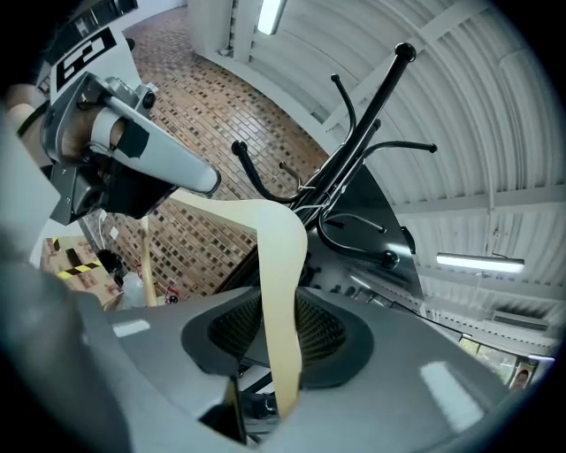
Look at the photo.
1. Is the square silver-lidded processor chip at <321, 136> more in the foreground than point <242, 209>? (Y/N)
Not found.
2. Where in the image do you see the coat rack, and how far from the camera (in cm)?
<354, 169>, 21.3 centimetres
